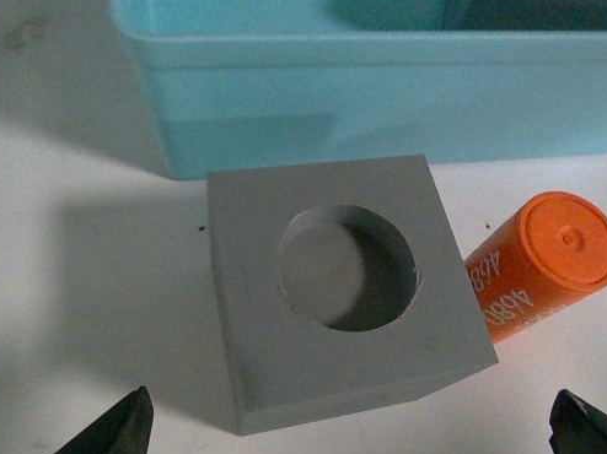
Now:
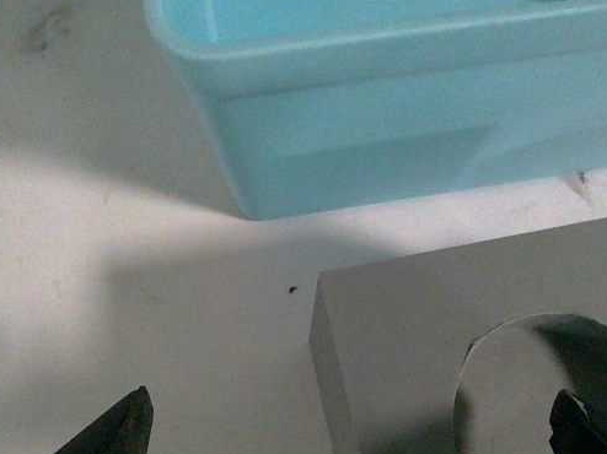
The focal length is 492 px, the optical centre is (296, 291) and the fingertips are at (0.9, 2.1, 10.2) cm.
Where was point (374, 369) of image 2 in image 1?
[235, 225]
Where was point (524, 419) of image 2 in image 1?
[330, 273]
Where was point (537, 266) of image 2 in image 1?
[336, 179]
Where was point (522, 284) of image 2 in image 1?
[327, 187]
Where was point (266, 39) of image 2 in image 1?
[185, 34]
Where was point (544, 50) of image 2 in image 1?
[355, 62]
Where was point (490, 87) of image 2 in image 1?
[325, 84]
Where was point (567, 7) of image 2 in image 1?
[363, 35]
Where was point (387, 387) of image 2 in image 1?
[241, 234]
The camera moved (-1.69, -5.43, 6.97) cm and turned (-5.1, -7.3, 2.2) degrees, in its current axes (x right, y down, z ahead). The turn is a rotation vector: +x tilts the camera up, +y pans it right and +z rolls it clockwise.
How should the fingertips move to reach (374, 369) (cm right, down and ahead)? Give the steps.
In image 1: (235, 225)
Lens distortion: small
Corrected for the turn = (235, 225) rotated by (5.1, 7.3, -2.2) degrees = (294, 182)
Parallax in y = 182 - 369 = -187 px
Pixels from centre = 182 - 291 = -109 px
Depth = (focal length × move down - pixels from centre × move ahead) / parallax = (492 × (-5.43) - (-109) × 6.97) / (-187) = (-2671.56 - (-759.73)) / (-187) = -1911.83 / (-187) = 10.2 cm
Right of the camera = (x - centre x) × depth / focal length = (374 - 296) × 10.2 / 492 = 1.6 cm
Down from the camera = (y - centre y) × depth / focal length = (369 - 291) × 10.2 / 492 = 1.6 cm
Offset = (right, down, depth) - fingertips = (1.6, 1.6, 10.2) - (0.9, 2.1, 10.2) = (0.7, -0.5, 0.0) cm
If I closed now, would that point be between the fingertips? yes
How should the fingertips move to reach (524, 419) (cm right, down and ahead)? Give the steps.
In image 1: (330, 273)
Lens distortion: small
Corrected for the turn = (330, 273) rotated by (5.1, 7.3, -2.2) degrees = (393, 226)
Parallax in y = 226 - 419 = -193 px
Pixels from centre = 226 - 291 = -65 px
Depth = (focal length × move down - pixels from centre × move ahead) / parallax = (492 × (-5.43) - (-65) × 6.97) / (-193) = (-2671.56 - (-453.05)) / (-193) = -2218.51 / (-193) = 11.5 cm
Right of the camera = (x - centre x) × depth / focal length = (524 - 296) × 11.5 / 492 = 5.3 cm
Down from the camera = (y - centre y) × depth / focal length = (419 - 291) × 11.5 / 492 = 3.0 cm
Offset = (right, down, depth) - fingertips = (5.3, 3.0, 11.5) - (0.9, 2.1, 10.2) = (4.4, 0.9, 1.3) cm
If I closed now, would that point be between the fingertips? maybe
